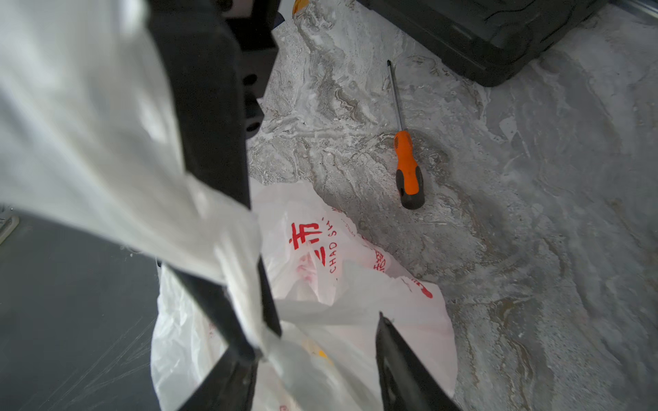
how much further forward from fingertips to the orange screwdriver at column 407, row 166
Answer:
Still 22.9 cm.
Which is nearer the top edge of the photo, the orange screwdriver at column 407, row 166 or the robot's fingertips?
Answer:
The orange screwdriver at column 407, row 166 is closer to the top edge than the robot's fingertips.
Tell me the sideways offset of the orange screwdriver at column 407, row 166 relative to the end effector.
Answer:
Close to 11.5 cm to the right.
